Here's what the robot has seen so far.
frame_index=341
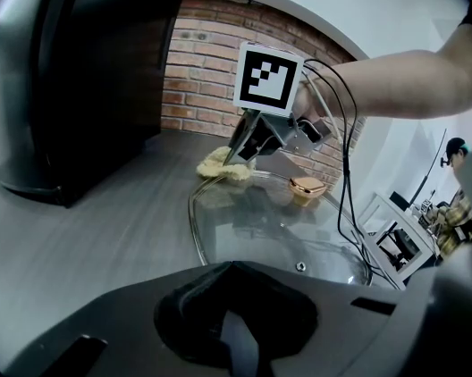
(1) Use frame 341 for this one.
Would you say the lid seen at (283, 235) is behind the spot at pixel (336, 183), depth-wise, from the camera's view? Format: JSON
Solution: {"estimate": false}
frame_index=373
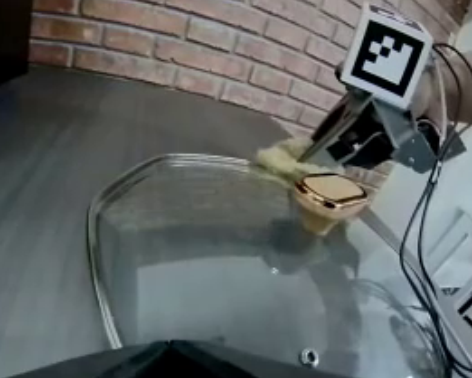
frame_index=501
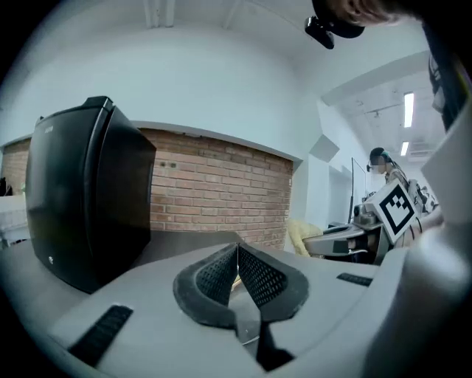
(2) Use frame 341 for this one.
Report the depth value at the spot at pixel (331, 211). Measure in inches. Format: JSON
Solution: {"estimate_in": 10.5}
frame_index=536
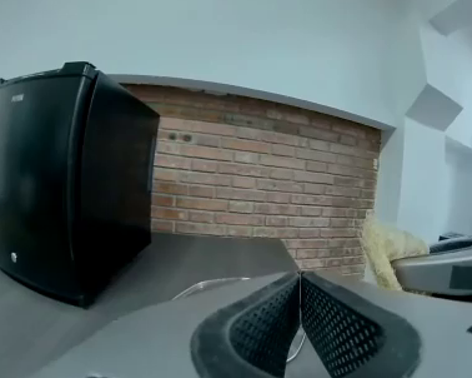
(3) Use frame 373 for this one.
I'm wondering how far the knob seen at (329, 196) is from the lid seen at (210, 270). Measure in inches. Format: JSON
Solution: {"estimate_in": 3.5}
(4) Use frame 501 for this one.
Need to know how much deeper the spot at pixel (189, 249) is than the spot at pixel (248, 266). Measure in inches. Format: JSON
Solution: {"estimate_in": 16.5}
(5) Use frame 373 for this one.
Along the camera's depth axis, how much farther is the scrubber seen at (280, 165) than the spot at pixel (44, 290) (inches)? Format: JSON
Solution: {"estimate_in": 8.4}
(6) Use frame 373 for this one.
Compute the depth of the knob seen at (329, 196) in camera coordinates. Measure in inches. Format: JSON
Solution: {"estimate_in": 6.8}
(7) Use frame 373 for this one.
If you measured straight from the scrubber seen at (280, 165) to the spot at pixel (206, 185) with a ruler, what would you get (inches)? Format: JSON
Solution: {"estimate_in": 3.9}
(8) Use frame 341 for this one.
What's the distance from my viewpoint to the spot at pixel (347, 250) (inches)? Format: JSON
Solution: {"estimate_in": 6.8}
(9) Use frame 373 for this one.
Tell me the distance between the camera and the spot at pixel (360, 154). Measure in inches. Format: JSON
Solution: {"estimate_in": 12.4}
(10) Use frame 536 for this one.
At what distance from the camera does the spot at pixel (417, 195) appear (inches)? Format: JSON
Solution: {"estimate_in": 27.8}
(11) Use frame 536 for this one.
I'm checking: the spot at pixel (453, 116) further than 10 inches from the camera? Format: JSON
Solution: {"estimate": true}
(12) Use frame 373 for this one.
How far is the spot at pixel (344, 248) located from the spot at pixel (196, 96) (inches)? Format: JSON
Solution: {"estimate_in": 20.0}
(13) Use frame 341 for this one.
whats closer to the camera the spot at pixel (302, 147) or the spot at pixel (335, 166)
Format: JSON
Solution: {"estimate": "spot at pixel (302, 147)"}
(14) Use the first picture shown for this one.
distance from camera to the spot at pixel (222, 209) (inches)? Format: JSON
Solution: {"estimate_in": 7.6}
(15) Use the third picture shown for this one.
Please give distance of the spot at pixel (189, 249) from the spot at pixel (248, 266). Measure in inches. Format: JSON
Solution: {"estimate_in": 21.4}
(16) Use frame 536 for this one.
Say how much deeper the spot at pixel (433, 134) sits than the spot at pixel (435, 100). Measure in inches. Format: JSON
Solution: {"estimate_in": 4.8}
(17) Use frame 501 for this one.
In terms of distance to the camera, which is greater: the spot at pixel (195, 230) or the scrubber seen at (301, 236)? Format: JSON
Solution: {"estimate": "spot at pixel (195, 230)"}
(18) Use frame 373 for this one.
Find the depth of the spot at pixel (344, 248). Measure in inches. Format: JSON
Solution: {"estimate_in": 10.9}
